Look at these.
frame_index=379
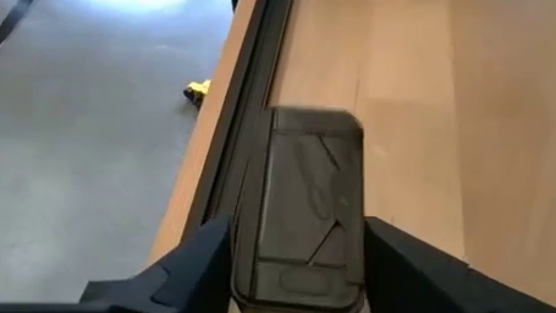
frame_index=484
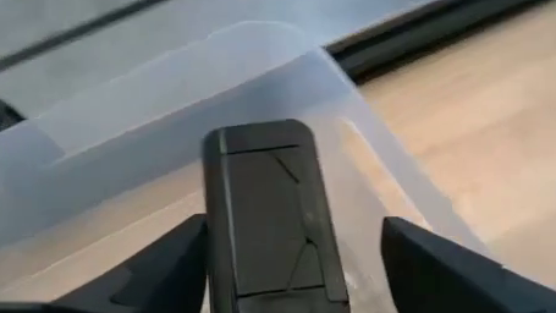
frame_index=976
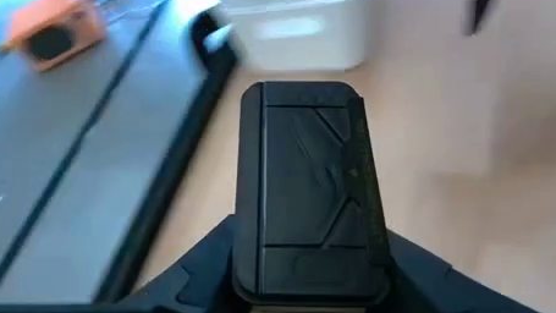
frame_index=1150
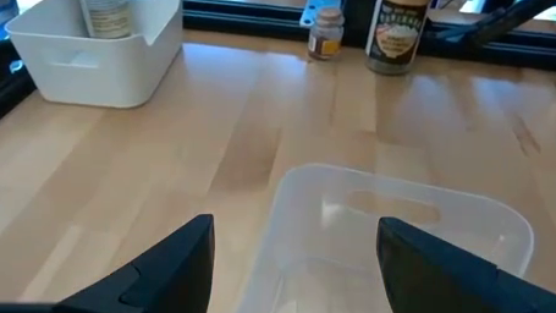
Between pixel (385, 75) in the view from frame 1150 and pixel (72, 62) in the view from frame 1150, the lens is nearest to pixel (72, 62) in the view from frame 1150.
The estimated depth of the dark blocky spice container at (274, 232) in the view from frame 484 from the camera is 0.091 m.
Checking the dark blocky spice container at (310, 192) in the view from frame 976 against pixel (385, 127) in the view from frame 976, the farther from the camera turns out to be pixel (385, 127) in the view from frame 976.
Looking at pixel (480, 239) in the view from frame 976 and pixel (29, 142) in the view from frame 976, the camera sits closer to pixel (480, 239) in the view from frame 976.
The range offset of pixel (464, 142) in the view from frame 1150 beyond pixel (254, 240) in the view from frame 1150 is 0.107 m.
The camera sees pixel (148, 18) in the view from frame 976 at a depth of 2.236 m.
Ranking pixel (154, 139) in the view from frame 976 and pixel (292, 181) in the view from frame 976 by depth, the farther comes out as pixel (154, 139) in the view from frame 976.
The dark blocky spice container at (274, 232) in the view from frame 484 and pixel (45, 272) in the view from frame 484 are 0.152 m apart.
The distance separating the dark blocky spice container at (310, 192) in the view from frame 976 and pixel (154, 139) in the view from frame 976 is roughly 1.664 m.
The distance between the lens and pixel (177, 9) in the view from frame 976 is 2.208 m.
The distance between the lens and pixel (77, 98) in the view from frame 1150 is 0.410 m.
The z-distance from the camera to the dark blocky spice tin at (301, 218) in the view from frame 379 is 0.096 m.
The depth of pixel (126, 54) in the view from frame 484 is 1.434 m.
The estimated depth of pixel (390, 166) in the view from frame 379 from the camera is 0.198 m.
